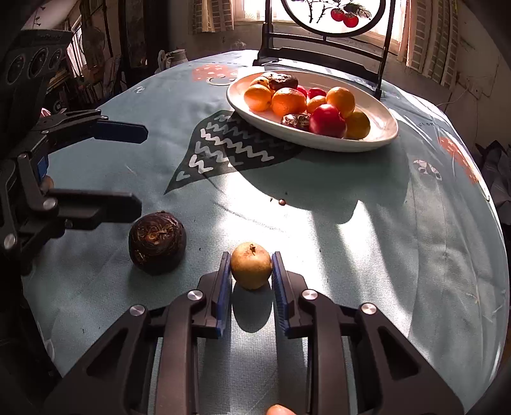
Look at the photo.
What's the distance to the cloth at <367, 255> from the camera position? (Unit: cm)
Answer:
12.8 cm
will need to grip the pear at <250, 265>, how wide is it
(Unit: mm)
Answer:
23 mm
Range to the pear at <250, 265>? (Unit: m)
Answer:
0.104 m
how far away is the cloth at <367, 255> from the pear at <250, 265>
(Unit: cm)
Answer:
9.0 cm
